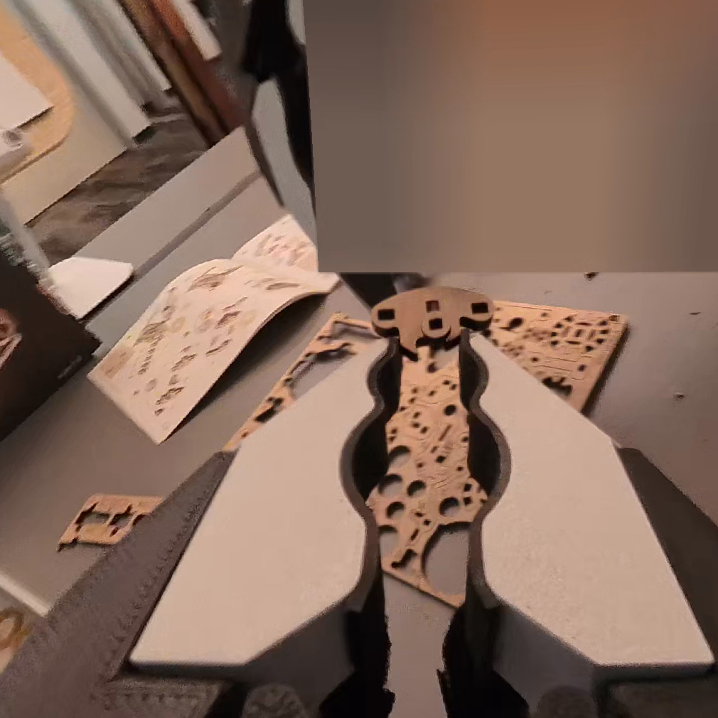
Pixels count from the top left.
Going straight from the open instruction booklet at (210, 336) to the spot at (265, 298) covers 47 mm.
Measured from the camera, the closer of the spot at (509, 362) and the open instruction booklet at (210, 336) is the spot at (509, 362).
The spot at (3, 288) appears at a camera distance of 444 mm.
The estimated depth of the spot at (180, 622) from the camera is 70 mm.
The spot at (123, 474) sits 365 mm from the camera.
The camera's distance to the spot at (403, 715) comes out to 193 mm.
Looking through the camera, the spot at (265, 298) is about 416 mm away.
